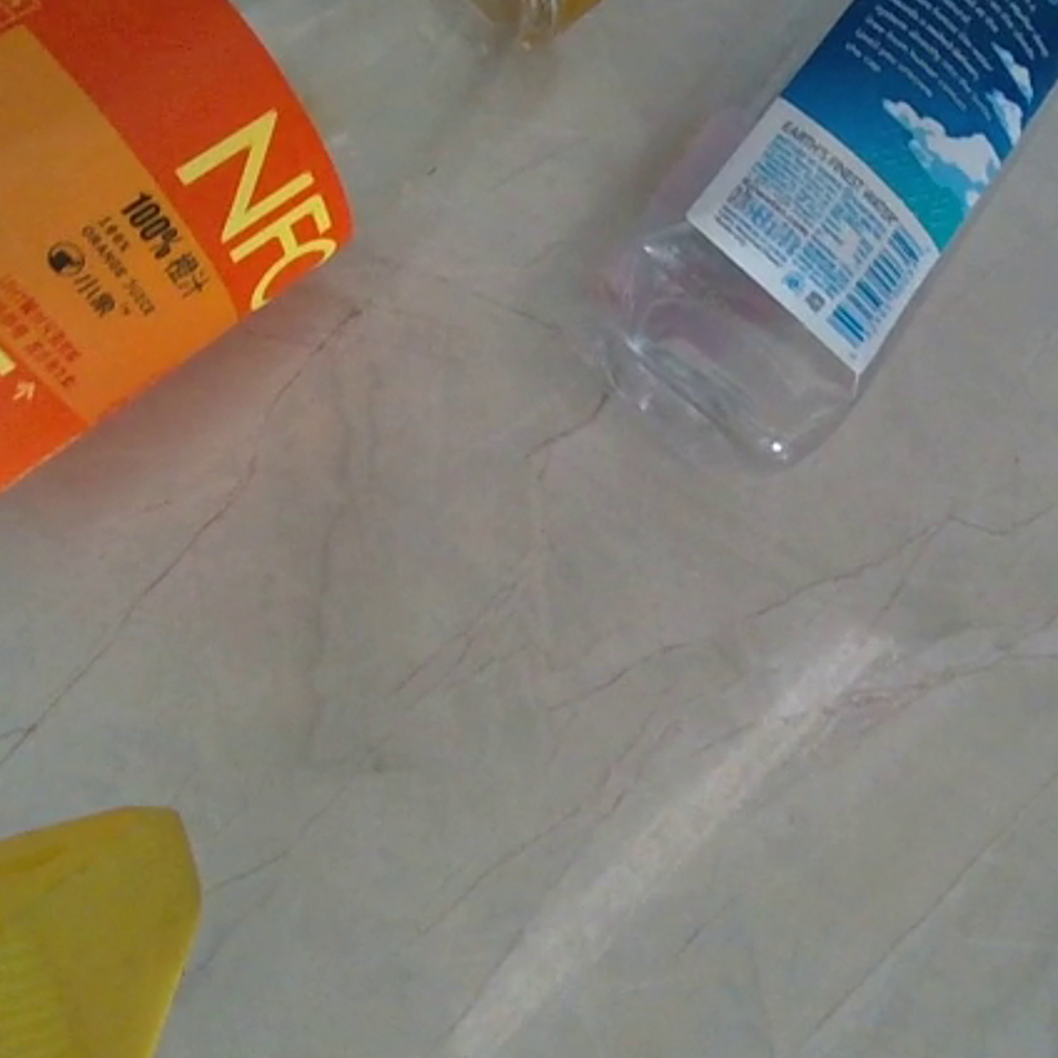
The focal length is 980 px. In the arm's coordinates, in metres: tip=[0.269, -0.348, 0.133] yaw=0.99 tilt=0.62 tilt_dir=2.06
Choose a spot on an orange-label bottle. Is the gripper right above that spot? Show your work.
Orange-label bottle: pixel (101, 175)
Where the gripper would land: (475, 705)
Gap right in the picture ≈ -0.059 m
Gap up in the picture ≈ 0.079 m
Picture right, in the arm's axes = (cos(yaw), sin(yaw)) = (cos(0.99), sin(0.99)) = (0.549, 0.836)
Picture up, in the arm's axes = (-sin(yaw), cos(yaw)) = (-0.836, 0.549)
Move = gap right × picture right + gap up × picture up = -0.059 × (0.549, 0.836) + 0.079 × (-0.836, 0.549) = (-0.098, -0.006) m
Target = tip + move = (0.269, -0.348) + (-0.098, -0.006) = (0.171, -0.354) m
Distance to move = √((-0.098)² + (-0.006)²) = 0.098 m
Lined up (within 0.02 m)? 0.098 ≥ 0.02, so no
